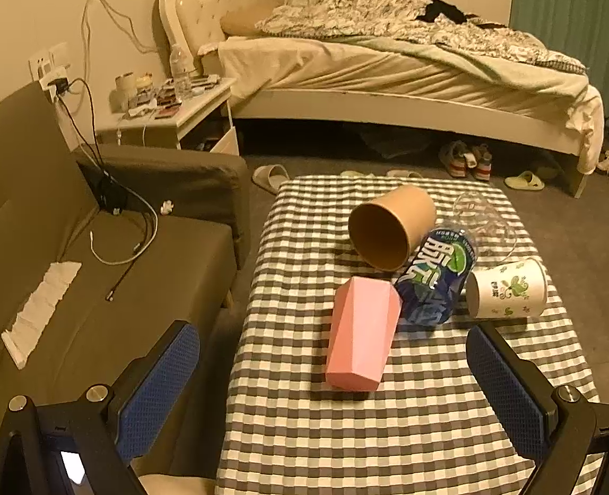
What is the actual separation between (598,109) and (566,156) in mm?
413

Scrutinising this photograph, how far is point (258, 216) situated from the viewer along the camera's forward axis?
1.255 metres

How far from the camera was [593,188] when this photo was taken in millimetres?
1368

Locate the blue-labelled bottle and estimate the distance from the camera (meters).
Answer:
[436,275], 0.299 meters

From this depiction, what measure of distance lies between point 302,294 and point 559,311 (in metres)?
0.331

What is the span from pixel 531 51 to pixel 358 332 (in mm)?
1524

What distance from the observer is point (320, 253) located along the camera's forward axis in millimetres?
415

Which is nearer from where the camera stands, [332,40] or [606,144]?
[332,40]

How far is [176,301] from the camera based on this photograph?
633 millimetres

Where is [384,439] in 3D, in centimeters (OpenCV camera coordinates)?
(6.8, 17.4, 25.2)

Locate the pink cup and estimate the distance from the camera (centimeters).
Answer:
(359,336), 27.4 centimeters

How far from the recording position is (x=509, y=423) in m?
0.069

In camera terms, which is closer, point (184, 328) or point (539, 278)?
point (184, 328)

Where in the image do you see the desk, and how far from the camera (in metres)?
(385, 478), 0.224 metres

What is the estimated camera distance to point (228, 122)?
4.431 feet

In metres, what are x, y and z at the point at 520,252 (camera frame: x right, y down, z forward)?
(0.308, 0.011, 0.397)

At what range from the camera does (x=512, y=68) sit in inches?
39.76

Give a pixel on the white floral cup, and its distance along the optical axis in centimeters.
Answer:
(506,289), 29.2 centimeters

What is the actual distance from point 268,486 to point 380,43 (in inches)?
56.79

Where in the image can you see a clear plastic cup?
(484, 224)

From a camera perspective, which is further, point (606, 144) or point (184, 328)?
point (606, 144)

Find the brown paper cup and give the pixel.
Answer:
[391,226]

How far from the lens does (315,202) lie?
19.55 inches
